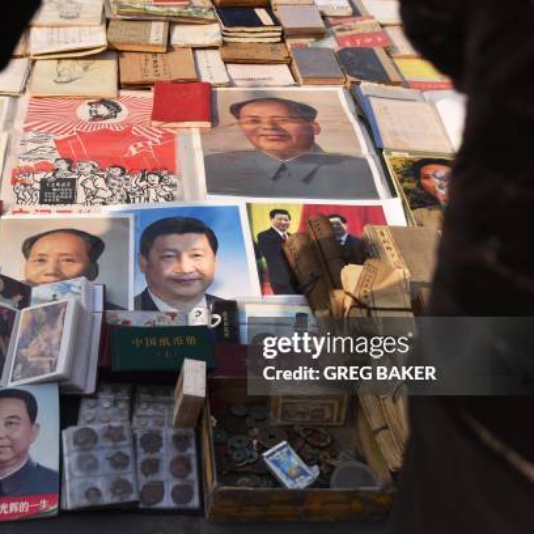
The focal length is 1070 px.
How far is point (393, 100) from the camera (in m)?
3.01
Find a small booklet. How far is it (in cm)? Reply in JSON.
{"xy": [25, 448], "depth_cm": 203.8}
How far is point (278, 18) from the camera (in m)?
3.32
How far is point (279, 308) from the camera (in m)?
2.33
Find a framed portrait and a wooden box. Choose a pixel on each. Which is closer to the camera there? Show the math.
Framed portrait: pixel (285, 145), depth: about 282.5 cm
Wooden box: pixel (293, 498), depth: about 193.5 cm
Compare the depths: 193.5 < 282.5
Answer: wooden box
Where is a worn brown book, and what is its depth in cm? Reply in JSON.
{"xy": [317, 265], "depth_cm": 231.4}
